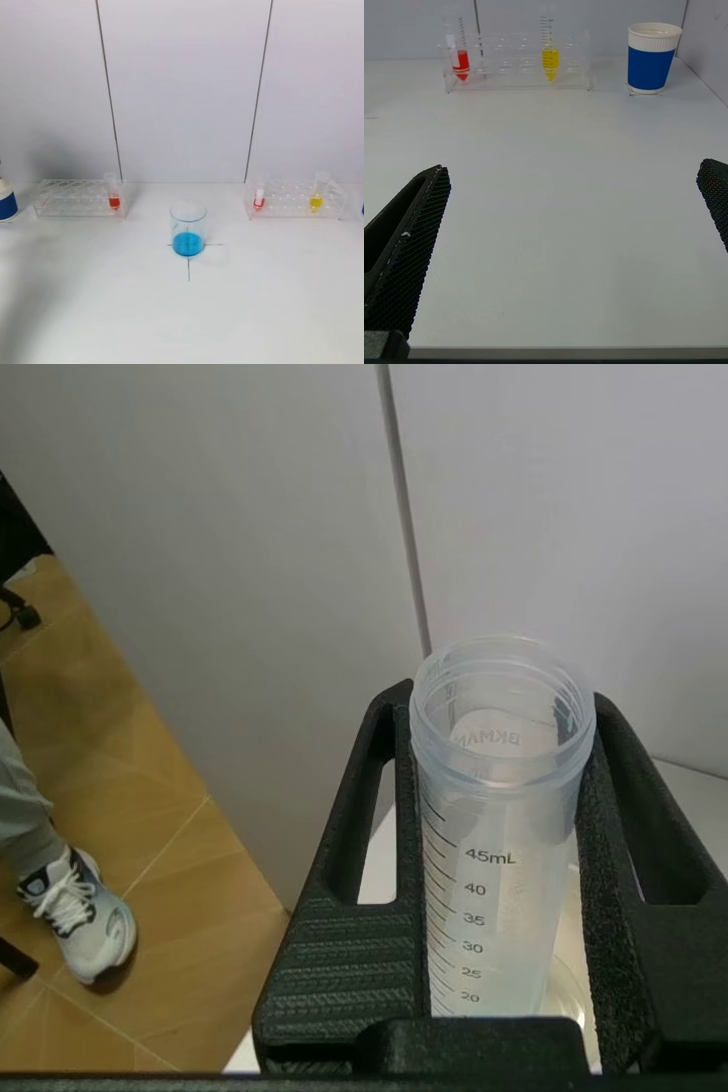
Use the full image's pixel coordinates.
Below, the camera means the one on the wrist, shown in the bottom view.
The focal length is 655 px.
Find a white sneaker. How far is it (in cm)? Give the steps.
Position in the image: (84, 915)
Edge pixels: (47, 865), (120, 966)
Size in pixels = sqrt((120 - 47)**2 + (966 - 865)**2) = 125 px
Actual size ~ 22.7 cm
Distance from the camera = focal length * actual size / size in pixels = 655 * 22.7 / 125 = 118.9 cm
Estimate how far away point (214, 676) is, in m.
0.651
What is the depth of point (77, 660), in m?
1.821
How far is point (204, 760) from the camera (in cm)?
85.9
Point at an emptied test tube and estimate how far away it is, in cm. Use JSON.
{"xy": [498, 808], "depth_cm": 10.9}
